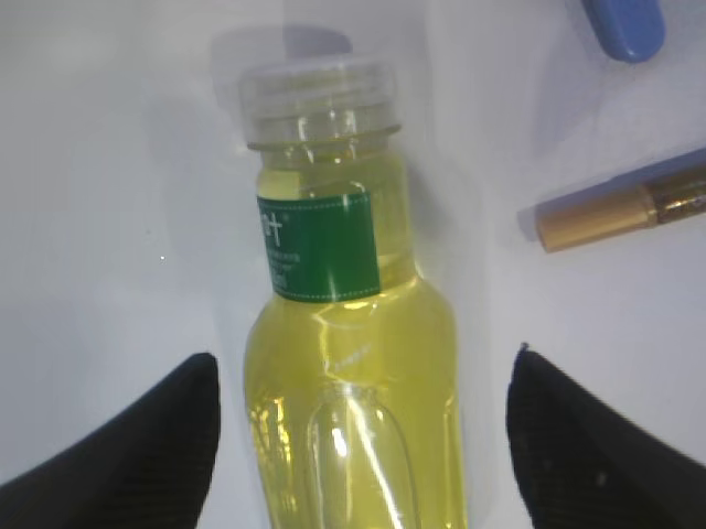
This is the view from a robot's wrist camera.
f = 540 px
Looking at this frame, how far are the fingertips from the bottle at (348, 365)?
Answer:
1.4 cm
